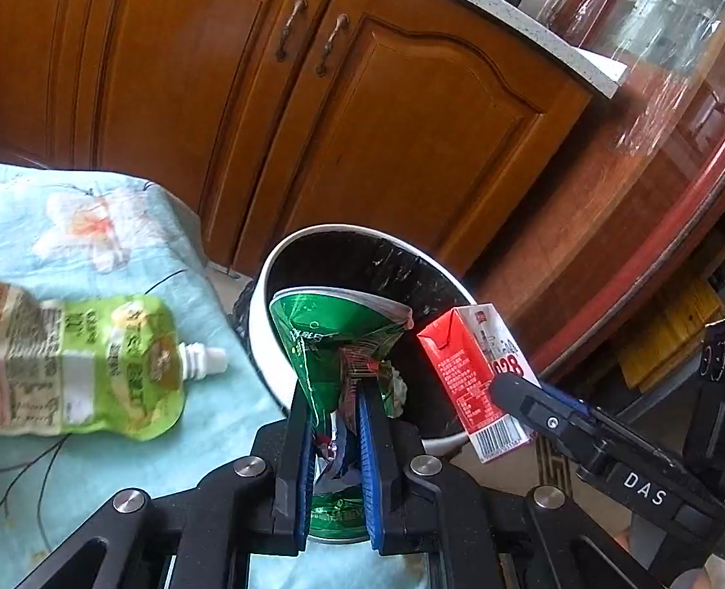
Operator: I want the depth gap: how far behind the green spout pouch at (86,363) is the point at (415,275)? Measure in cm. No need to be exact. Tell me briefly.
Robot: By about 21 centimetres.
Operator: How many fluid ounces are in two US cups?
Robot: Two US cups hold 16 US fluid ounces.
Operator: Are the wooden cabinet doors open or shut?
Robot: Shut
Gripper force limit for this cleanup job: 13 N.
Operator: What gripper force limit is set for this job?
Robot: 13 N
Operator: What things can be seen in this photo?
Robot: Grippers, crumpled green packaging, red and white carton, spout pouch, trash bin, floral cloth, wooden cabinets
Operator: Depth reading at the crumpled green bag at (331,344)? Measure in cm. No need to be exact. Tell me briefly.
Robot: Somewhere near 11 centimetres.
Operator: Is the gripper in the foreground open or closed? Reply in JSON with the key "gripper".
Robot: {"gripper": "closed"}
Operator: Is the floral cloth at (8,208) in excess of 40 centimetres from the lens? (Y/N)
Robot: N
